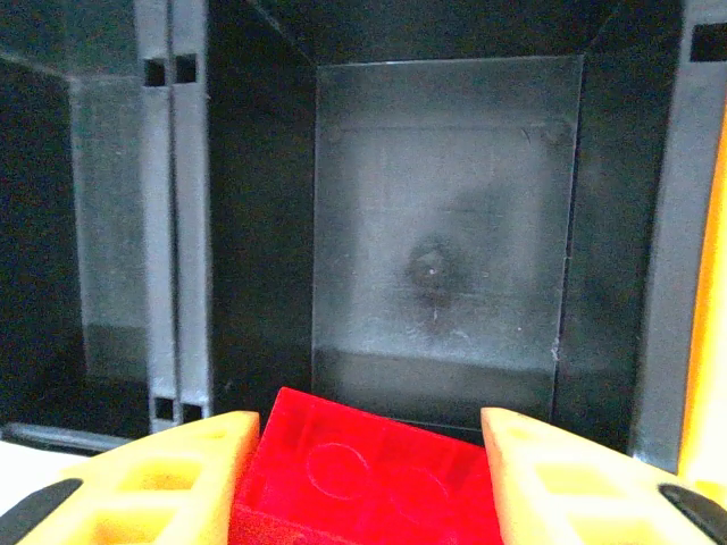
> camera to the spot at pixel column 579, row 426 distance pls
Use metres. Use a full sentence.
The spot at pixel column 579, row 426 is at a depth of 0.136m.
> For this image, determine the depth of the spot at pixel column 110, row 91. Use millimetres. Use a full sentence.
The estimated depth of the spot at pixel column 110, row 91 from the camera is 201mm.
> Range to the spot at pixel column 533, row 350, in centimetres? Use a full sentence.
The spot at pixel column 533, row 350 has a depth from the camera of 16.9cm.
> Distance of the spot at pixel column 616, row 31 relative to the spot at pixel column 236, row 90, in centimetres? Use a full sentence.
As the crow flies, the spot at pixel column 236, row 90 to the spot at pixel column 616, row 31 is 10.5cm.
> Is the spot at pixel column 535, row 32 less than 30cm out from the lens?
yes
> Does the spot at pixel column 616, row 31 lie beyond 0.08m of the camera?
yes
